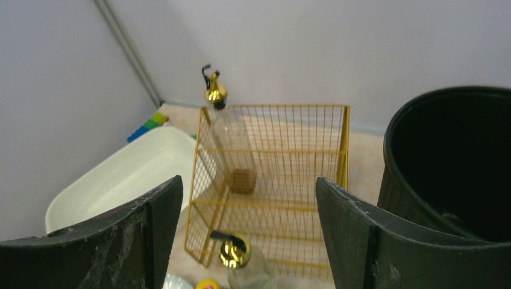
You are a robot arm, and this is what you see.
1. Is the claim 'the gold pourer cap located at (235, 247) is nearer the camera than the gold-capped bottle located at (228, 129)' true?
yes
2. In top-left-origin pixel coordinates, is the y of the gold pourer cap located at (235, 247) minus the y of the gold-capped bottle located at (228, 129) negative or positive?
positive
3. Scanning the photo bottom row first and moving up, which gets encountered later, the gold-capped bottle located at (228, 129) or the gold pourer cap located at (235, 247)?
the gold-capped bottle
